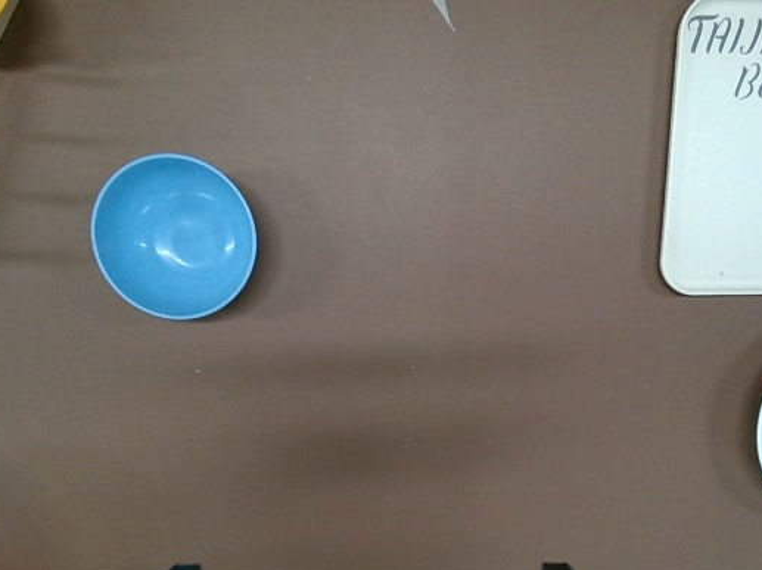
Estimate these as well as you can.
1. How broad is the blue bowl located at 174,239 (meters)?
0.13 m.
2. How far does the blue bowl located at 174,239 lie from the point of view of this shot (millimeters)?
508 mm.
